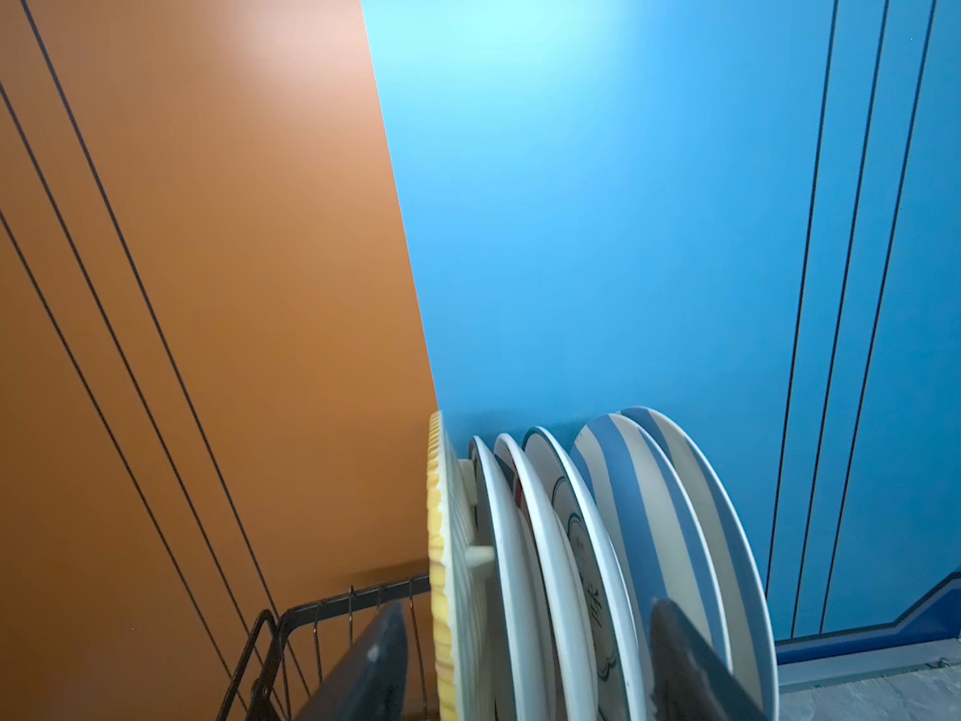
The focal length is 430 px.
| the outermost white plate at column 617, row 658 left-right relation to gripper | right |
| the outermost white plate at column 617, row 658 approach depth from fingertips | 43 millimeters |
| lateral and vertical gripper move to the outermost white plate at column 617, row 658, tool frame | right 33 millimeters; down 78 millimeters |
